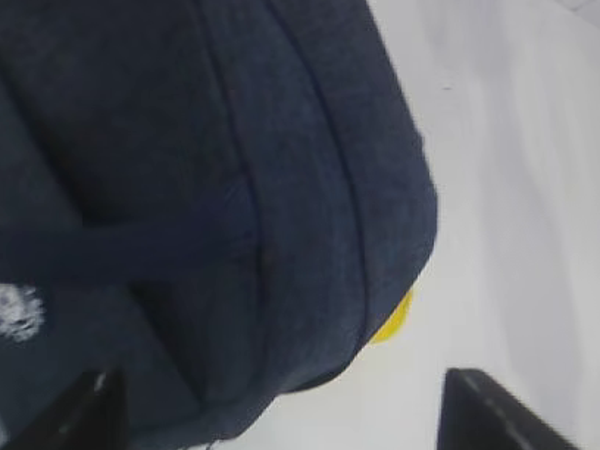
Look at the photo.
How far away from the viewer does the spot at (574, 331) sit? Roughly is fine. Say it as you would aloud. Answer: sixty centimetres
Judging from the image, how far is the spot at (208, 259) from the spot at (574, 331)? Roughly is fine. Say it as you would aloud. Answer: forty-eight centimetres
How far is the spot at (478, 241) to the spot at (225, 350)? Roughly is fine. Say it as you would aloud. Answer: thirty-seven centimetres
Can you tell if the spot at (225, 350) is closer to the camera than the spot at (502, 361)? Return a boolean. Answer: true
Estimate the distance that separates the spot at (505, 16) and the spot at (487, 322). Roughly is fine. Say it as you would aloud. Answer: thirty-one centimetres
